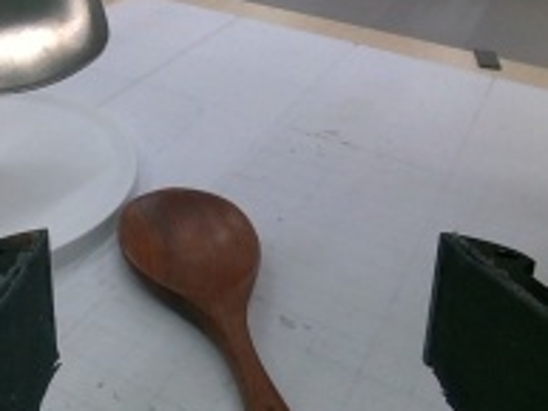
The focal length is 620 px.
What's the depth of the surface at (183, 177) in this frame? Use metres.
0.395 m
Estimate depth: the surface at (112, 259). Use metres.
0.322 m
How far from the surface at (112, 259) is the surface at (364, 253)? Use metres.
0.141 m
